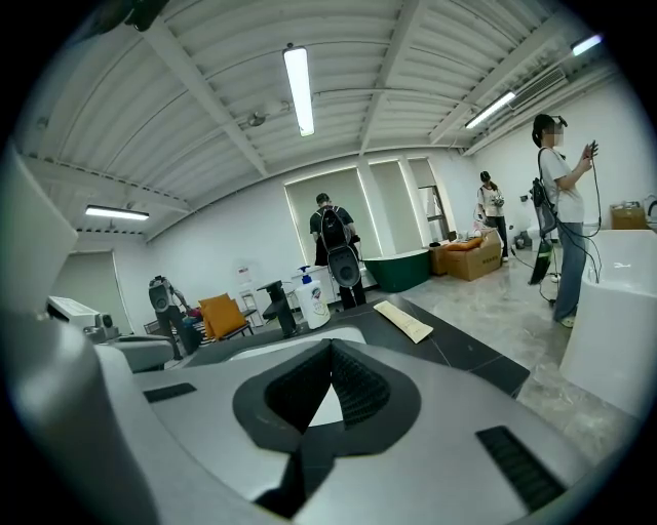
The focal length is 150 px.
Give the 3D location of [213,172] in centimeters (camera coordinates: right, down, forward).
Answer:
(-209.1, -161.7, 213.2)

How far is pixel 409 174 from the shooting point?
2.988 meters

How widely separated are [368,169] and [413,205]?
1.277 m

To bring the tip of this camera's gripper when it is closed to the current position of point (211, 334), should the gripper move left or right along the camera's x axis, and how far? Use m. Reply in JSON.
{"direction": "left", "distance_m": 1.405}

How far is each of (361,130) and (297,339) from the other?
3.325 meters

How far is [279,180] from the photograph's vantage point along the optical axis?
2890 millimetres

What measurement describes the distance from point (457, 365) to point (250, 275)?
128.01 inches

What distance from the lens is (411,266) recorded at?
2.402 meters

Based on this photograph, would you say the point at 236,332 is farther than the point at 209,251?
No

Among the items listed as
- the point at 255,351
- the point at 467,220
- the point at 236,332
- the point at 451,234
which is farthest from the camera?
the point at 467,220

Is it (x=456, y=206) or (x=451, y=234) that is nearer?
(x=451, y=234)

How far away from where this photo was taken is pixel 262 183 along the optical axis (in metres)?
2.859

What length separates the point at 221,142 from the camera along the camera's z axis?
160.0cm

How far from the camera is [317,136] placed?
2.255 metres

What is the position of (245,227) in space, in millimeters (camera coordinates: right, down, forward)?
(-1716, -740, 2865)

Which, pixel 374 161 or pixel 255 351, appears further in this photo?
pixel 374 161

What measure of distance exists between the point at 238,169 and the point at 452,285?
4.146m

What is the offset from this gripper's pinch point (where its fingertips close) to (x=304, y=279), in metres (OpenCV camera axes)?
(-0.079, -0.002, 0.390)

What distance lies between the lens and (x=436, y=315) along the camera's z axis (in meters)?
1.515

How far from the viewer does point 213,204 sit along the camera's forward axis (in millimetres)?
2774

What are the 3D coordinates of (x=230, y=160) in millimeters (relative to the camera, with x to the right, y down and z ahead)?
(-1691, -1743, 2063)

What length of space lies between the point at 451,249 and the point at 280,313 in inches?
109.42

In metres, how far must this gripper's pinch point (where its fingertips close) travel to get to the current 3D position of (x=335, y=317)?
0.455

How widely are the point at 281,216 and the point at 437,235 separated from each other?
366.3 centimetres

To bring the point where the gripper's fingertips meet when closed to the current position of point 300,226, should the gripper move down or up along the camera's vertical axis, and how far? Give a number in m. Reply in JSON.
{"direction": "up", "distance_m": 0.814}

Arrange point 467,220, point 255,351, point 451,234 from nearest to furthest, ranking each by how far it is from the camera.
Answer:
1. point 255,351
2. point 451,234
3. point 467,220

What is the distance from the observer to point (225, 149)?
177.1 centimetres
